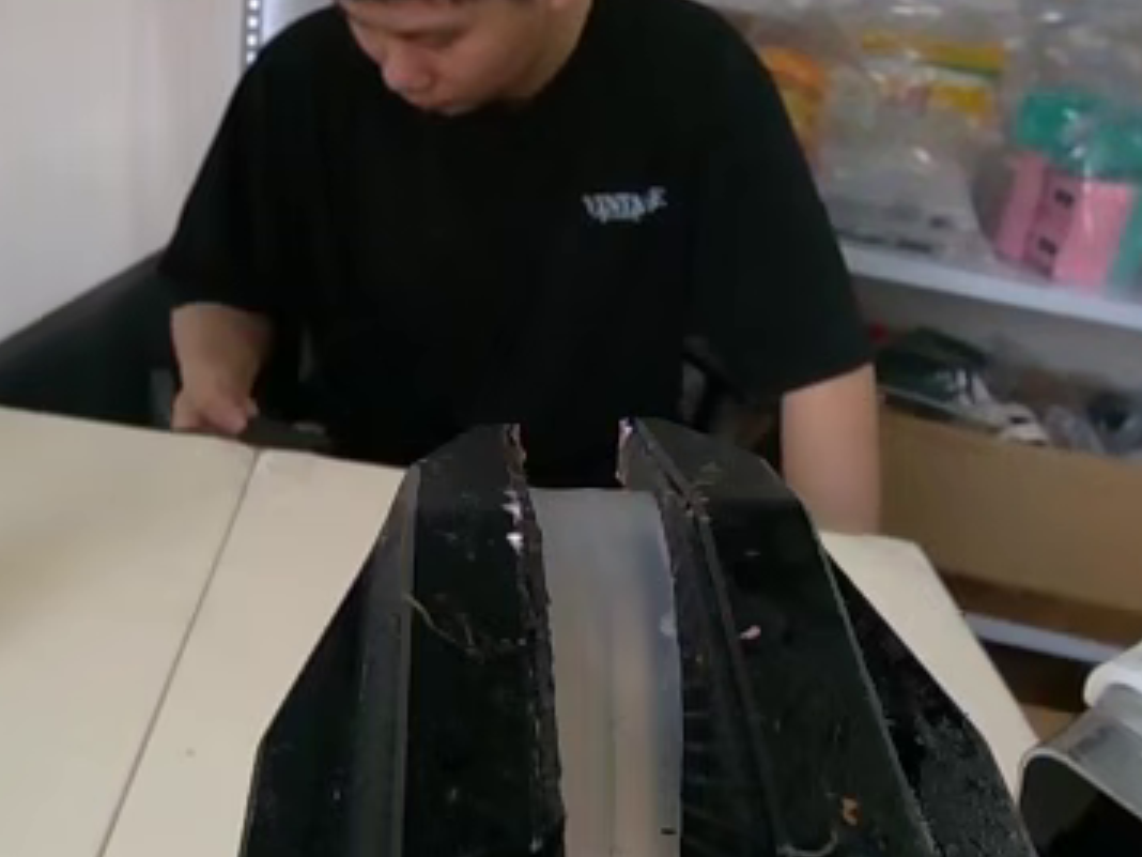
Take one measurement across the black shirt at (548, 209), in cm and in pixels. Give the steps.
Physical span: about 44.9 cm
Edge pixels: (285, 322), (780, 110)
Apparent span = sqrt((780 - 285)^2 + (322 - 110)^2) = 538 px
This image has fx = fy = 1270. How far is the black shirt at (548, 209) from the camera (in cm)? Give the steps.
Depth = focal length * physical span / apparent span = 1270 * 44.9 / 538 = 106.0 cm
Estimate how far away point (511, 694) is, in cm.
6.6
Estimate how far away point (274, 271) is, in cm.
106.2
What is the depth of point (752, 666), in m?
0.069
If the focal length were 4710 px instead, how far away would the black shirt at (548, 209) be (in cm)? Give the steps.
Depth = focal length * physical span / apparent span = 4710 * 44.9 / 538 = 393.1 cm
